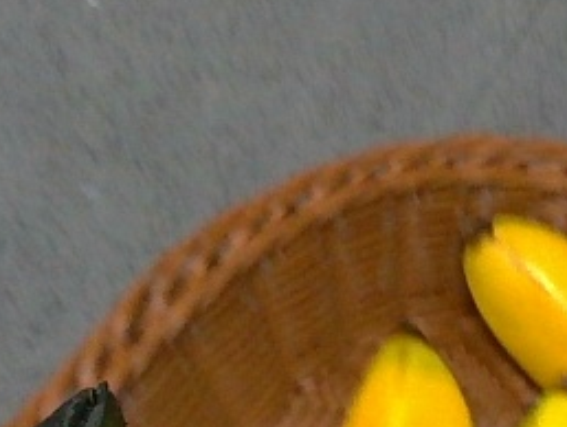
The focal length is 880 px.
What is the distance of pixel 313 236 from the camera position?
24.4 centimetres

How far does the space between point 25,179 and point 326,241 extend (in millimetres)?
117

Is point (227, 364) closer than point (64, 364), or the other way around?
point (64, 364)

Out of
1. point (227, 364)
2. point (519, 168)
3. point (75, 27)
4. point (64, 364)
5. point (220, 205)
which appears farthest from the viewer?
point (75, 27)

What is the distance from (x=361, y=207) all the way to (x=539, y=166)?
5.9 centimetres

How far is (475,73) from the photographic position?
1.229 feet

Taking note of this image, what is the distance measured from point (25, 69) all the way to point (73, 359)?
0.531ft

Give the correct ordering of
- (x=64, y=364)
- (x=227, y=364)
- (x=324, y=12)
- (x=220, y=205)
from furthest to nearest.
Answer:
(x=324, y=12), (x=220, y=205), (x=227, y=364), (x=64, y=364)

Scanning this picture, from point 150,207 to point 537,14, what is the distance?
0.21 metres

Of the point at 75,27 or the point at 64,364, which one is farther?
the point at 75,27

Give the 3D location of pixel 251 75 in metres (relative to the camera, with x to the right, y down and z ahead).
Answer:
(-0.012, -0.055, 0.353)

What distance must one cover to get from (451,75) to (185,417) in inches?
7.98

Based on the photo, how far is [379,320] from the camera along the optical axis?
0.28m

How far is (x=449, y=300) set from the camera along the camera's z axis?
283 millimetres

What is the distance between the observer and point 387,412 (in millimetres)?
231

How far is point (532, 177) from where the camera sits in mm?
261

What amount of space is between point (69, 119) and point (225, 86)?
60 millimetres

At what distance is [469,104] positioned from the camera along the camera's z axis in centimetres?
36.3

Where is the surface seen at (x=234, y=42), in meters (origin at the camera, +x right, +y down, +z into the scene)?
(-0.019, -0.070, 0.362)

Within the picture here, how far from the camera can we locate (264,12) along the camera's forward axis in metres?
0.38

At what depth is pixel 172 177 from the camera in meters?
0.32

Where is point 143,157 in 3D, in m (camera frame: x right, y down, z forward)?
(-0.049, -0.020, 0.321)

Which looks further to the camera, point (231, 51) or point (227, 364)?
point (231, 51)
